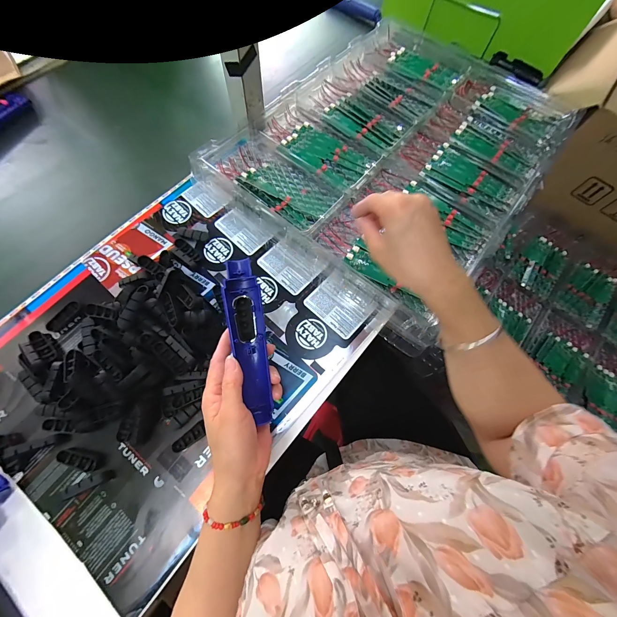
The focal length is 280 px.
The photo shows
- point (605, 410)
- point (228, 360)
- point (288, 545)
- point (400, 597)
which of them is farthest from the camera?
point (605, 410)

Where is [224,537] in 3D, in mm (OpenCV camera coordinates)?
(-78, 212, 260)

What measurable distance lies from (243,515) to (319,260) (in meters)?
0.318

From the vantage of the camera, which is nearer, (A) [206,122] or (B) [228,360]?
(B) [228,360]

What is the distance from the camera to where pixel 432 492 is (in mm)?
211

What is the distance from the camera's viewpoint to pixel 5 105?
19.62 inches

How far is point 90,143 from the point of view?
0.558 metres

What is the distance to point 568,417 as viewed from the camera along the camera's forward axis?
260 mm

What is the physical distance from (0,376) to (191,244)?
288 millimetres

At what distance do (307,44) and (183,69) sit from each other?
37.9cm

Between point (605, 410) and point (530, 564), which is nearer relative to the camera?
point (530, 564)

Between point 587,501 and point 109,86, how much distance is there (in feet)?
3.062

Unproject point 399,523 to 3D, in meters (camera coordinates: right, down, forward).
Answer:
(0.065, 0.154, 0.201)

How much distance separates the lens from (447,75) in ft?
1.874

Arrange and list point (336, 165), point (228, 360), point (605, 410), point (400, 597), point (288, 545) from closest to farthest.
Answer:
point (400, 597) → point (288, 545) → point (228, 360) → point (336, 165) → point (605, 410)

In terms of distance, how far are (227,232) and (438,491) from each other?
41.1 centimetres

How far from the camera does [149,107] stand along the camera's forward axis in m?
0.606

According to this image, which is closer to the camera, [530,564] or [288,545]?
[530,564]

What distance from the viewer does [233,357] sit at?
291 millimetres

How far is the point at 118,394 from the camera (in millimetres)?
333

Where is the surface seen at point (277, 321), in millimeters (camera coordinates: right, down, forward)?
(-43, 19, 393)

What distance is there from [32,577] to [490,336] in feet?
1.737

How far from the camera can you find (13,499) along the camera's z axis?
12.46 inches
